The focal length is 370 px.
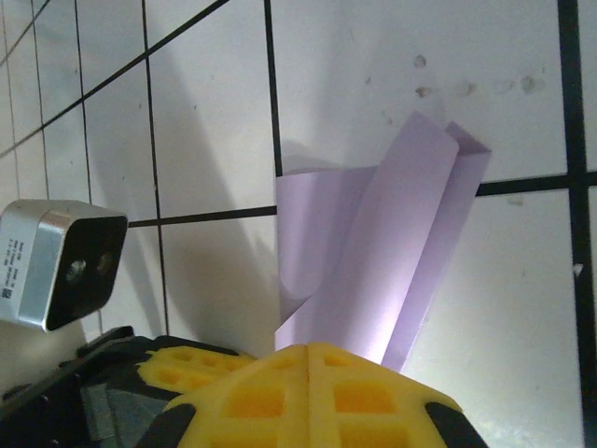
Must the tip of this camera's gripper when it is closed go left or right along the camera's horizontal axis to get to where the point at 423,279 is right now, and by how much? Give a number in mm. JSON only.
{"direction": "right", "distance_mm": 38}

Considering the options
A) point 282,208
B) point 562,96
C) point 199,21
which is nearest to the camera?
point 562,96

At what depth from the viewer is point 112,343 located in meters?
0.166

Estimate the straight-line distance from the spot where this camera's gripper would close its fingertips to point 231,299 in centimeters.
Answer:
9.3

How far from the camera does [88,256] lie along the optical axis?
142 millimetres

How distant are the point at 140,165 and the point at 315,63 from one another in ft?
0.463

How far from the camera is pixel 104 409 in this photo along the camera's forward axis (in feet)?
0.420

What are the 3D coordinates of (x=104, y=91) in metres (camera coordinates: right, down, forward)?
(-0.136, -0.095, 0.256)

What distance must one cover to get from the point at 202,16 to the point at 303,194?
11.0cm

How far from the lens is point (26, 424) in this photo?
0.113m

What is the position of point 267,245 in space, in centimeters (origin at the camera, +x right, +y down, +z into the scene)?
(-1.4, 0.8, 16.1)

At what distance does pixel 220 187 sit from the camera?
0.590 feet

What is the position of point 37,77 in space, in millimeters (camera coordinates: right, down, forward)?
(-248, -143, 347)

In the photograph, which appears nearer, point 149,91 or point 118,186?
point 149,91

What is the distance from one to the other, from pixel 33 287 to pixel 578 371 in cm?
16.8

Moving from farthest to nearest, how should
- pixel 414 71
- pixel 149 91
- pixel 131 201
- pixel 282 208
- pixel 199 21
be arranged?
pixel 131 201 > pixel 149 91 > pixel 199 21 > pixel 282 208 > pixel 414 71

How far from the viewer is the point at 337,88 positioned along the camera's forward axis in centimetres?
13.3

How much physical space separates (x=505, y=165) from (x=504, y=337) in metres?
0.048

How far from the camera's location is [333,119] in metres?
0.135

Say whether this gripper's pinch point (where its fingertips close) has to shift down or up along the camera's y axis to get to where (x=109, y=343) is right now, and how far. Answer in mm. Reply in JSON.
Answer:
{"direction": "down", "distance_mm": 19}

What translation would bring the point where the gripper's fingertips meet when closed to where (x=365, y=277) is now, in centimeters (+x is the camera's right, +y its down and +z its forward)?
(2.0, -1.8, 2.8)

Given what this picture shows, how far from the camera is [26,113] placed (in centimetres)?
37.5

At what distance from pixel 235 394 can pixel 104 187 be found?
243 mm

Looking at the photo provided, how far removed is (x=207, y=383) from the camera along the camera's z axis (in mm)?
142

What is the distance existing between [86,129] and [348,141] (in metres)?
0.238

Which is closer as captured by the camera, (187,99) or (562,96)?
(562,96)

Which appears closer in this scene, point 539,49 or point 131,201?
point 539,49
